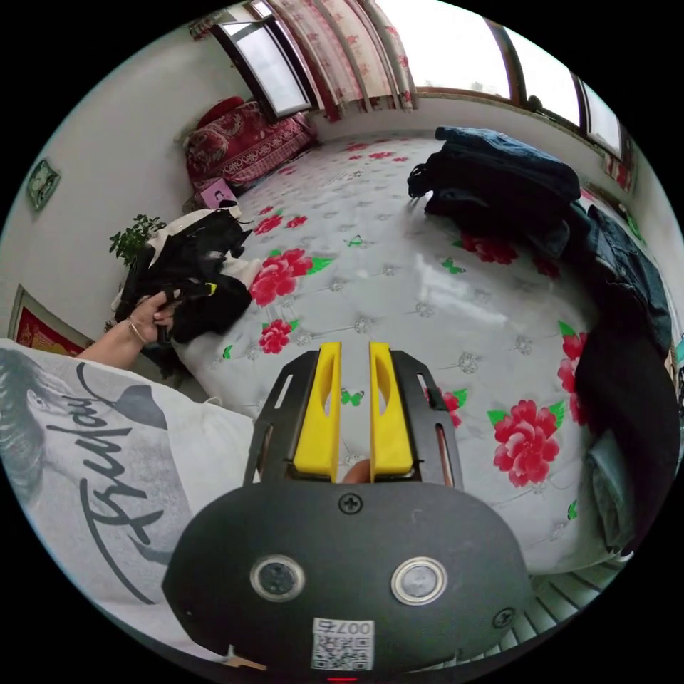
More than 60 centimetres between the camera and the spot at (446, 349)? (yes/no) No.
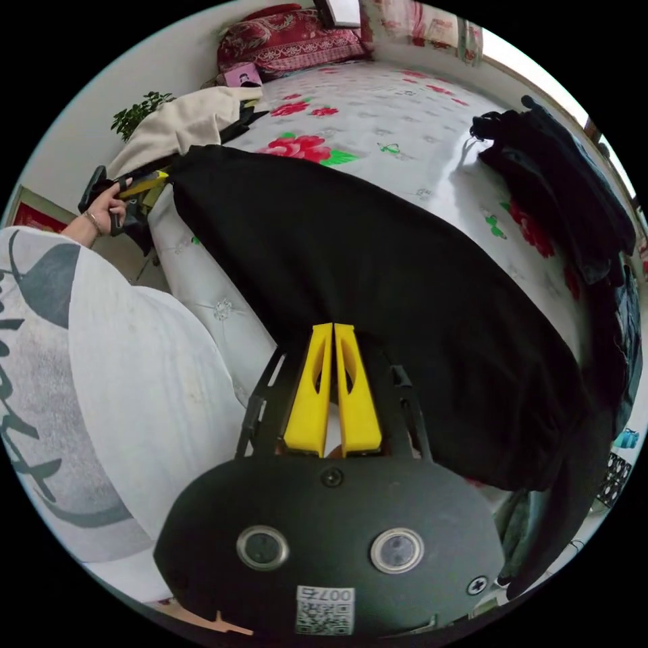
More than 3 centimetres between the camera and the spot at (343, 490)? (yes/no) Yes.
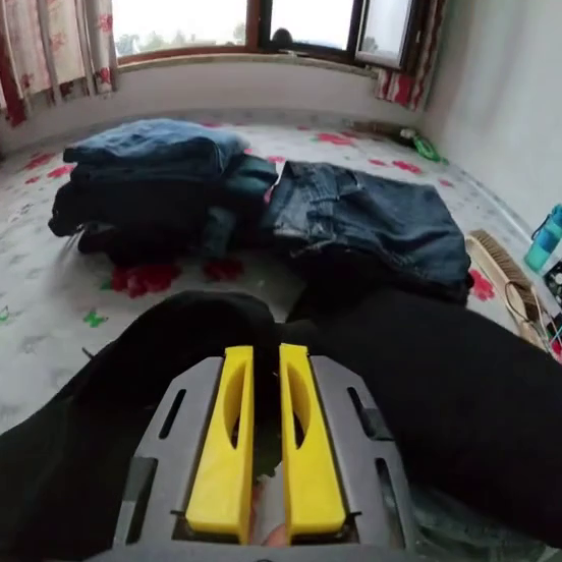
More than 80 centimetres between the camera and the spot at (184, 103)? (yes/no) Yes.
